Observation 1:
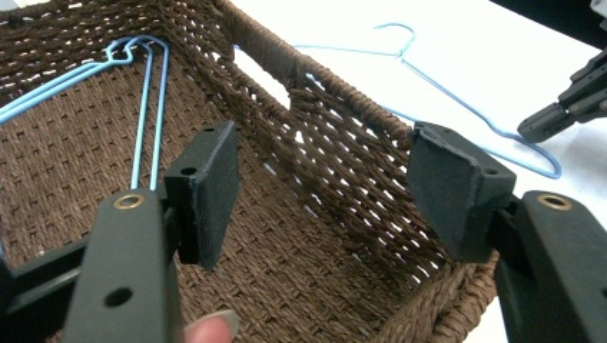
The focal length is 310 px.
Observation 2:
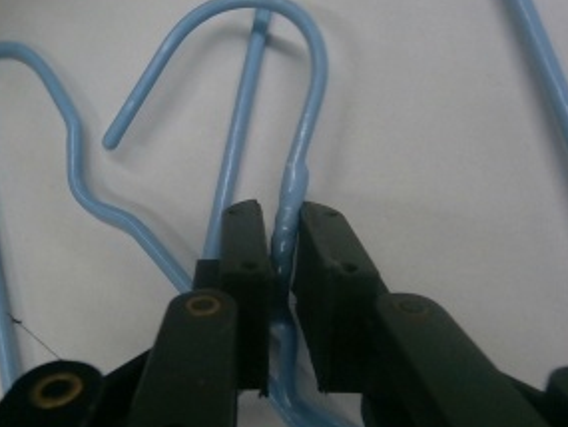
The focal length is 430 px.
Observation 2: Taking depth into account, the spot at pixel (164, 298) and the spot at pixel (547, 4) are 125 mm apart.
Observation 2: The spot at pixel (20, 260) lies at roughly 125 mm from the camera.
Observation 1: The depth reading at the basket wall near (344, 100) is 175 mm.
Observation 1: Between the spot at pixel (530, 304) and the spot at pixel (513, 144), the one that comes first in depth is the spot at pixel (530, 304).
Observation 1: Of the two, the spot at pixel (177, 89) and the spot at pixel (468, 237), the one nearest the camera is the spot at pixel (468, 237).
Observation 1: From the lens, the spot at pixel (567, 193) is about 294 mm away.
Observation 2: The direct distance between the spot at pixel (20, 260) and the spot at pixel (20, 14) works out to 84 mm.
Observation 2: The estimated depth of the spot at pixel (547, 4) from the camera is 116 mm.
